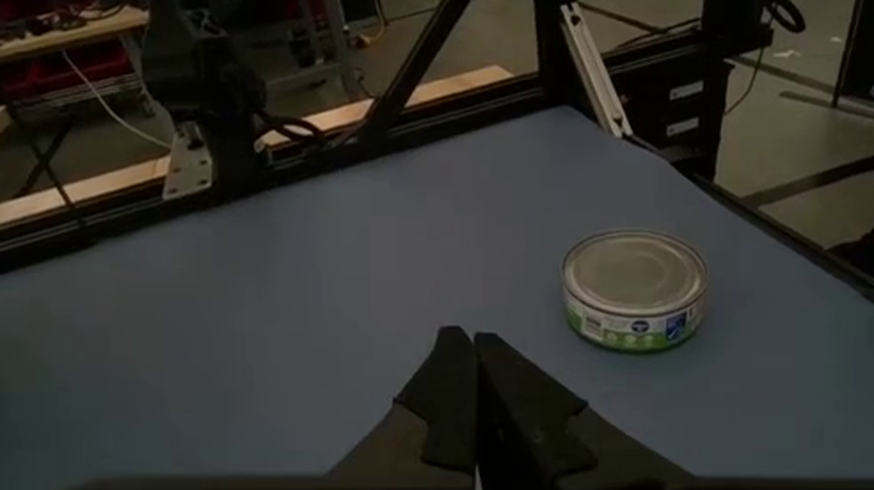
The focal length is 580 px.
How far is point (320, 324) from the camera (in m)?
0.415
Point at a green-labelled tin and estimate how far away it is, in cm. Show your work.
Pixel: (633, 272)
Edges: (565, 292), (704, 292)
Apparent size = 704 - 565 = 139 px
Real size ≈ 7.8 cm
Distance from the camera = focal length × real size / apparent size = 580 × 7.8 / 139 = 32.5 cm
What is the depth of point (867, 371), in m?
0.304
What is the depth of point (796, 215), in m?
1.848
